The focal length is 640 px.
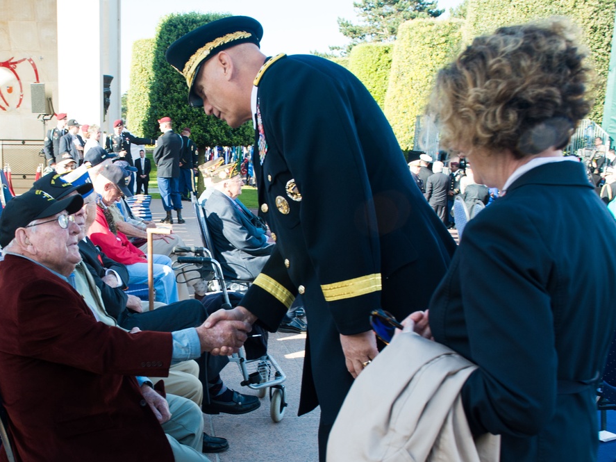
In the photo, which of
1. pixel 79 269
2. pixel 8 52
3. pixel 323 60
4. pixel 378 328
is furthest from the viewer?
pixel 8 52

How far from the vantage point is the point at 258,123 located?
2.00 m

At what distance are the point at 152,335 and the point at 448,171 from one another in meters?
14.3

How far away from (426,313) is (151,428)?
127 centimetres

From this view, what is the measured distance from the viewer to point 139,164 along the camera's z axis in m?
16.2

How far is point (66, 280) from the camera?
2.43 meters

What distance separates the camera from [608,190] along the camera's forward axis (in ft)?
26.7

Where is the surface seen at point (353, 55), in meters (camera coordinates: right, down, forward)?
(2.17, -8.43, 30.77)

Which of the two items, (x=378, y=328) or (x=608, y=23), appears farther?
(x=608, y=23)

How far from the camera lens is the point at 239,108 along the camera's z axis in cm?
211

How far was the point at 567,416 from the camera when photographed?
4.18 ft

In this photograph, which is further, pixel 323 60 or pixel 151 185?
pixel 151 185

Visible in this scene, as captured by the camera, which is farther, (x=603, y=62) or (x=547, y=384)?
(x=603, y=62)

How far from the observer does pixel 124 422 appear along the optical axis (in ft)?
7.39

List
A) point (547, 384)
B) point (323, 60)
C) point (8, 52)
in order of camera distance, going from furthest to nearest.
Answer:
point (8, 52) → point (323, 60) → point (547, 384)

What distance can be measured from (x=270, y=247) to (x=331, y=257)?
157 inches

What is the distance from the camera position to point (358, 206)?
175cm

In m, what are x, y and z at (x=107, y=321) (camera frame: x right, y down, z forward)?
(-1.01, 0.46, 3.25)

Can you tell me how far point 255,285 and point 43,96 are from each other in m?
15.8

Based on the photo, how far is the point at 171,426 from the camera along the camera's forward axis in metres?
2.72

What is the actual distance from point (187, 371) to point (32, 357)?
142 cm

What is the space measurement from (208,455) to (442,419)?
2606mm

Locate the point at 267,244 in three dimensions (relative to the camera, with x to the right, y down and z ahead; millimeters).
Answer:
(-369, 121, 5885)
